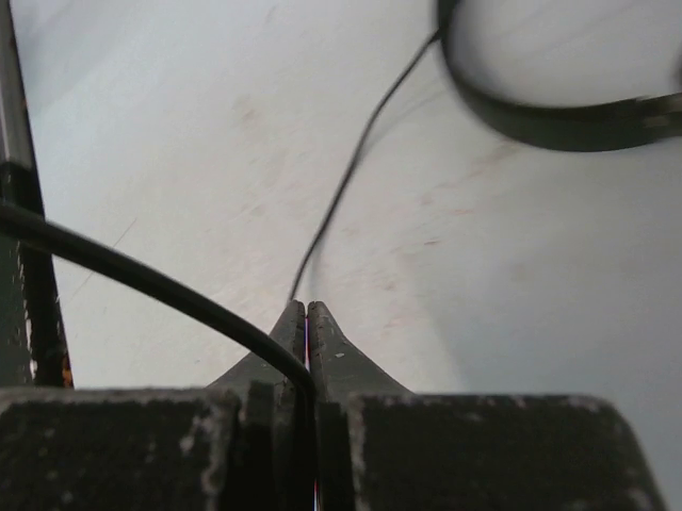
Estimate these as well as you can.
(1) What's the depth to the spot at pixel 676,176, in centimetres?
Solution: around 18 centimeters
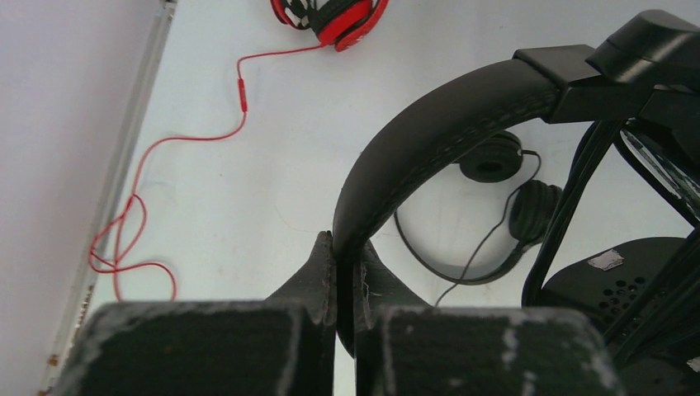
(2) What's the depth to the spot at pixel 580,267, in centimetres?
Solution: around 19 centimeters
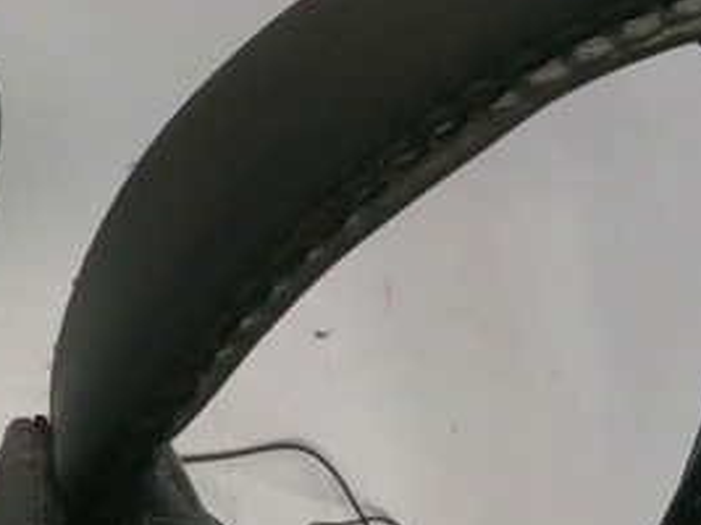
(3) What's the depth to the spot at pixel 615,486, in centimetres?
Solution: around 70 centimeters
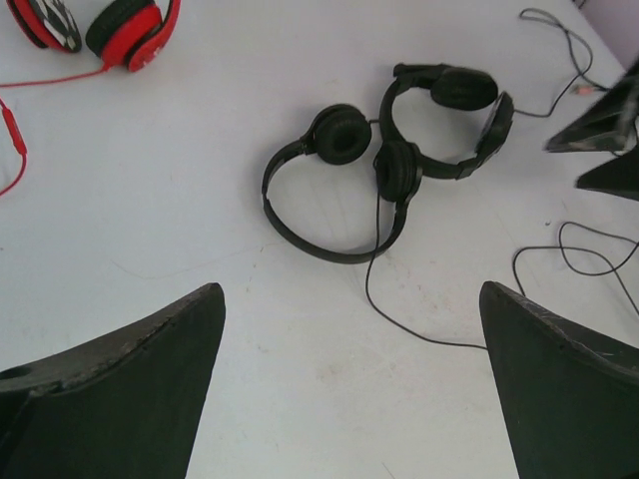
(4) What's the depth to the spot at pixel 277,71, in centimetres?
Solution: around 57 centimeters
